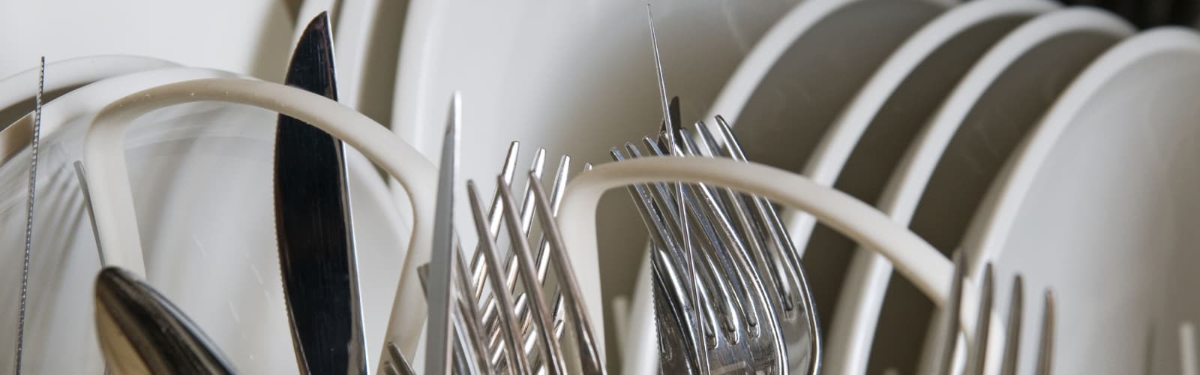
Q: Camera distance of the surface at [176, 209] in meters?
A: I'd estimate 0.347 m.
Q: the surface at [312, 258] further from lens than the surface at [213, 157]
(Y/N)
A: N
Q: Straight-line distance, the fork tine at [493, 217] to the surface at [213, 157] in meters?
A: I'd say 0.106 m.
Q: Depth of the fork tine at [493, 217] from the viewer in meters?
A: Roughly 0.316 m from the viewpoint.
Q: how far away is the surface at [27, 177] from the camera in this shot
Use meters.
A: I'd estimate 0.316 m.
